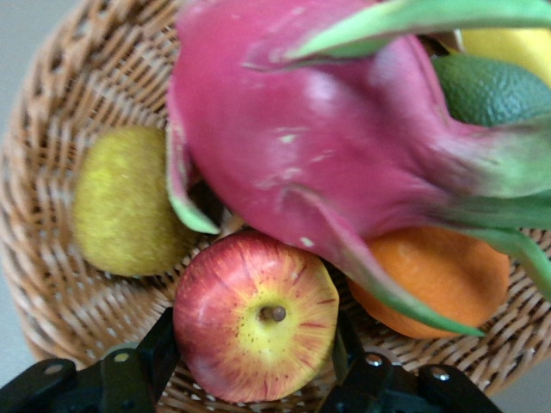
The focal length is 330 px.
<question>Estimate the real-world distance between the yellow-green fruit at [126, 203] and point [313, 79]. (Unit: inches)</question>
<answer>That's roughly 3.4 in.</answer>
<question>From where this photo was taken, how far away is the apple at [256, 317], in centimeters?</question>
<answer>The camera is 12.7 cm from the apple at [256, 317].</answer>
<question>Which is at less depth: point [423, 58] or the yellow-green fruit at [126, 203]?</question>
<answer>Point [423, 58] is closest.</answer>
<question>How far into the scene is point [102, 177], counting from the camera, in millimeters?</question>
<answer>134 mm.</answer>
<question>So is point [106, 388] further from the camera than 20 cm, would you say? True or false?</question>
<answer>false</answer>
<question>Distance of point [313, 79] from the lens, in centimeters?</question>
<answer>9.5 cm, roughly.</answer>
